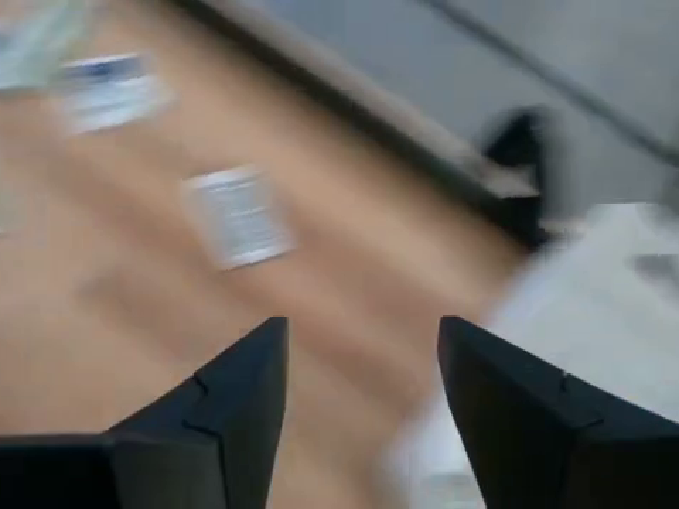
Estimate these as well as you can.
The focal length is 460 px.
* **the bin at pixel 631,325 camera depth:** 30 centimetres
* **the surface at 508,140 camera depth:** 33 centimetres
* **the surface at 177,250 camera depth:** 26 centimetres
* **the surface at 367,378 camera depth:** 26 centimetres
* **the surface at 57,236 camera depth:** 24 centimetres
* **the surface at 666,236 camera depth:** 28 centimetres
